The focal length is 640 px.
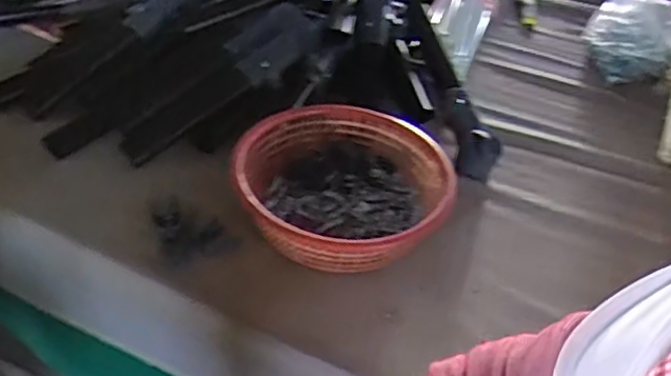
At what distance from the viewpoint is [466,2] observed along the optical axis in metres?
1.343

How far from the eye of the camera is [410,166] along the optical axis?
981 mm

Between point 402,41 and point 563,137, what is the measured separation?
344mm

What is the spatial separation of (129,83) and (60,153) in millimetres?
169

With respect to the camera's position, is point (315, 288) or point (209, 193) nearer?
point (315, 288)

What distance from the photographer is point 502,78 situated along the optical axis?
134.7 centimetres

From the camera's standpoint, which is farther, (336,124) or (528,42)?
(528,42)

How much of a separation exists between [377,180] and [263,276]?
0.253m

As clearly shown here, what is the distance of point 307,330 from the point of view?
0.773m

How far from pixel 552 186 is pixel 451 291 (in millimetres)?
312

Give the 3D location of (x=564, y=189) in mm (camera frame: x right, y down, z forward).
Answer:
(375, 2, 1059)

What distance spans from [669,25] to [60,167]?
4.312ft

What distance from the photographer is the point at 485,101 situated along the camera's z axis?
122.9 centimetres

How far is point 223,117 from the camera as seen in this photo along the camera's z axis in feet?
3.658

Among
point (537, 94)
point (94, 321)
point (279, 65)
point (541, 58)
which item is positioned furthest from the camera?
point (541, 58)

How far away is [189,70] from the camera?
108.2 centimetres

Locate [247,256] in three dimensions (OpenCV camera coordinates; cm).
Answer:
(-12.0, 9.3, 86.6)

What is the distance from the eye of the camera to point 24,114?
108.7cm

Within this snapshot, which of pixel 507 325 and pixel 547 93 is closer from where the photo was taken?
pixel 507 325

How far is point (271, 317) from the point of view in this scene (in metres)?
0.786

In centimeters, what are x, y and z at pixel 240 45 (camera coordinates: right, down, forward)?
(-17.0, -25.5, 114.4)

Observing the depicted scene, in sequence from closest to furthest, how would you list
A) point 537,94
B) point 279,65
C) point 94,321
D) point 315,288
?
1. point 315,288
2. point 94,321
3. point 279,65
4. point 537,94

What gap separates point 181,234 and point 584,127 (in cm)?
78.5
